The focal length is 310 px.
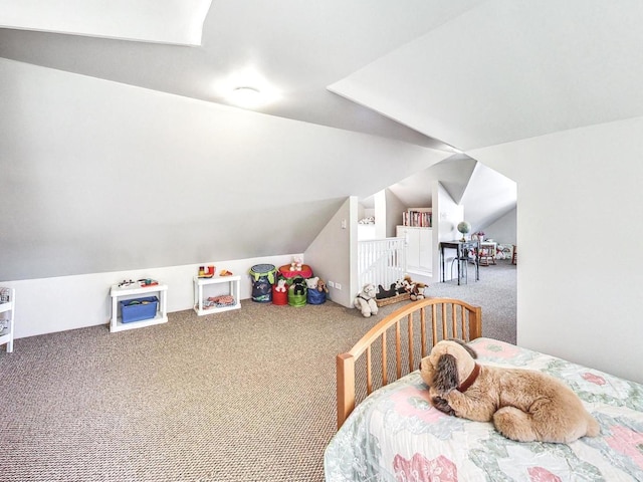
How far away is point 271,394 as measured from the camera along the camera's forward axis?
2.37 meters

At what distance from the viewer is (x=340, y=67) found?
183cm

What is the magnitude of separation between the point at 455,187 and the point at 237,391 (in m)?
5.04

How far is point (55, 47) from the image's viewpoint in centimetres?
165

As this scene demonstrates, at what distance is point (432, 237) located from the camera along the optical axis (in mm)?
6039

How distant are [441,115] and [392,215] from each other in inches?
180

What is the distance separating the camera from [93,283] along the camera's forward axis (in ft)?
12.5

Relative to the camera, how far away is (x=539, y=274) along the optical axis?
227 centimetres

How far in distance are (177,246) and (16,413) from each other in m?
2.14

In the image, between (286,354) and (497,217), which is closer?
(286,354)

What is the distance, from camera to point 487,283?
19.2ft

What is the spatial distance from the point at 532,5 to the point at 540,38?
0.21 m

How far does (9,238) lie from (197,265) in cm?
196

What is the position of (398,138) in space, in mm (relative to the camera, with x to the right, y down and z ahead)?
(847, -1135, 3422)

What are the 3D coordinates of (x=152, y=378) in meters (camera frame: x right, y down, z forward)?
(-1.43, 1.16, 2.63)

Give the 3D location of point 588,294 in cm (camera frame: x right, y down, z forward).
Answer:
(175, 35, 204)

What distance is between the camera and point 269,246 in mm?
4840

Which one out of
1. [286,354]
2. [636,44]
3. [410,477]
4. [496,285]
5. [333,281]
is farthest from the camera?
[496,285]

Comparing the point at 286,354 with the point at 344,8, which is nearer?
the point at 344,8

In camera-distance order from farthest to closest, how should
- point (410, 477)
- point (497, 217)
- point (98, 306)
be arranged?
point (497, 217)
point (98, 306)
point (410, 477)

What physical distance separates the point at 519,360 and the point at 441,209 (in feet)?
14.7

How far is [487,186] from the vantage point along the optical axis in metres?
5.91

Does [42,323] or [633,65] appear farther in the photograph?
[42,323]
